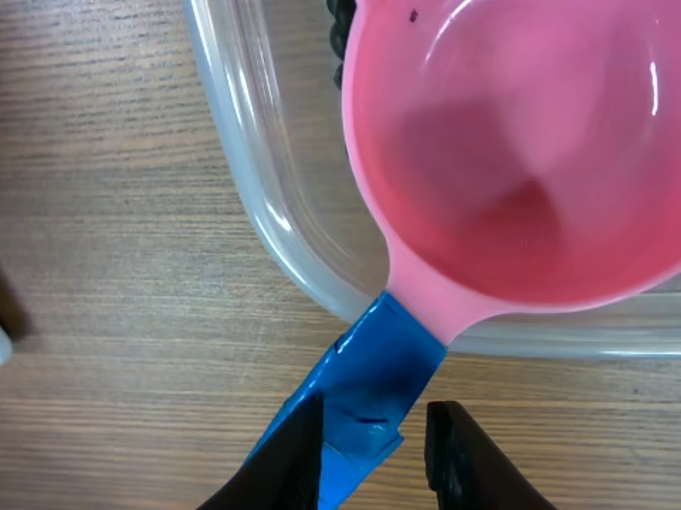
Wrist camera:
<question>Okay, the point at (514,199) versus the point at (44,126): which one's closer to the camera?</question>
<answer>the point at (514,199)</answer>
<question>whats closer to the camera the point at (135,106) or the point at (196,320)</question>
<answer>the point at (135,106)</answer>
<question>The point at (135,106) to the point at (514,199), how far (cm)?</question>
<answer>12.8 cm</answer>
<question>Give me the depth of the point at (85,131). [cm]</question>
<answer>17.0 cm</answer>
<question>Is the camera more than 9 cm away from the point at (277,347)? Return a boolean.</question>
<answer>true</answer>
